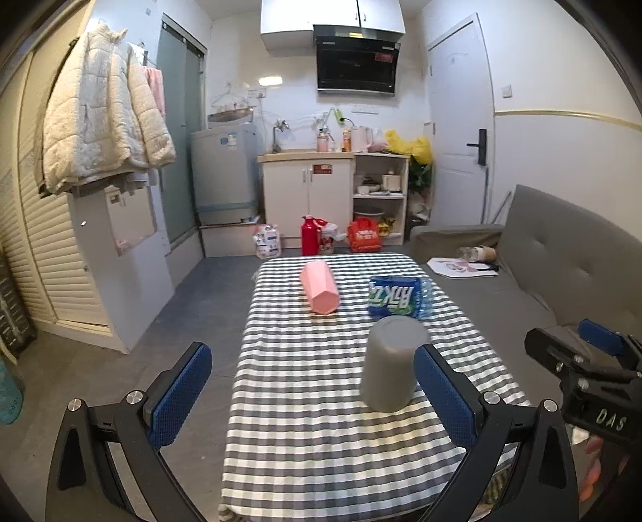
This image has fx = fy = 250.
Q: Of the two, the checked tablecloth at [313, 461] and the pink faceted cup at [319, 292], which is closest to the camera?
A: The checked tablecloth.
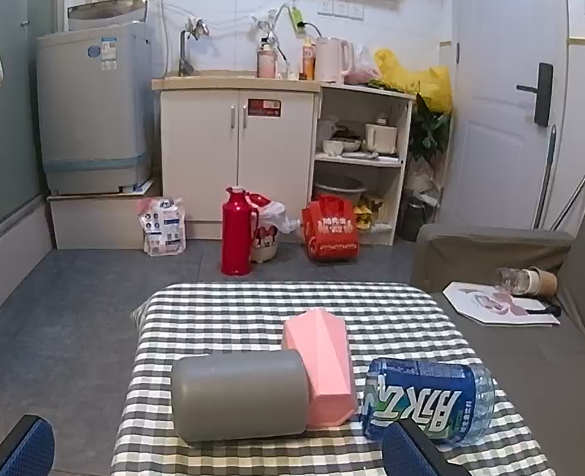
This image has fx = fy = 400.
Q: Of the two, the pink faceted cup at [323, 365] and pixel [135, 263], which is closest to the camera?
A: The pink faceted cup at [323, 365].
